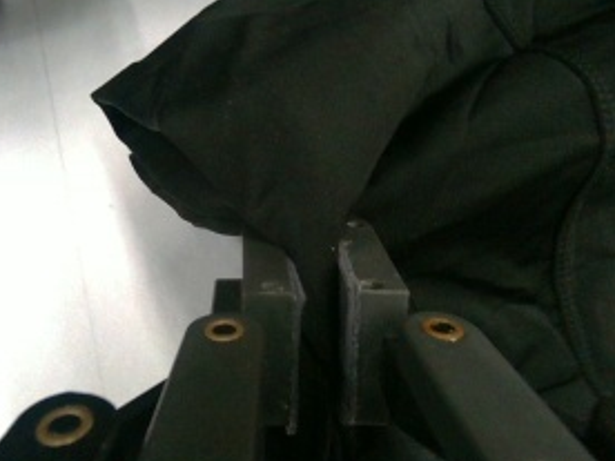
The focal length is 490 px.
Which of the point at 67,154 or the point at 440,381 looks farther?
the point at 67,154

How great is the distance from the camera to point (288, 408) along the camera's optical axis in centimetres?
7.5

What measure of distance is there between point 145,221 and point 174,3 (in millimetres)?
108

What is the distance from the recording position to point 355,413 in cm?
7.6

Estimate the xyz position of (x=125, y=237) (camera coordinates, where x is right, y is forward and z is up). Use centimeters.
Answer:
(-6.9, 17.9, -0.3)

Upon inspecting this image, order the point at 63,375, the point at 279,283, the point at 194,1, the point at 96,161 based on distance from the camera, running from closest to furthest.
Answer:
the point at 279,283 → the point at 63,375 → the point at 96,161 → the point at 194,1

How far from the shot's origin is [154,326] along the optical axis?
169 millimetres

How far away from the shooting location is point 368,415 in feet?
0.250

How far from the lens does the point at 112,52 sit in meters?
0.207

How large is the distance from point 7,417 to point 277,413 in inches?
5.21

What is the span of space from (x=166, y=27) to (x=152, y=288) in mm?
120

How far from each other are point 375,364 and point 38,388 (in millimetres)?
136

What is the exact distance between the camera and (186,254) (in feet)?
0.584

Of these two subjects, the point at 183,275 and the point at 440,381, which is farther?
the point at 183,275

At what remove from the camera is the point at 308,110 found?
0.277ft

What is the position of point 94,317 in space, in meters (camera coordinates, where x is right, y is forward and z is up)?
(-0.077, 0.168, -0.032)

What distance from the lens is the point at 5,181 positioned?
7.27 inches
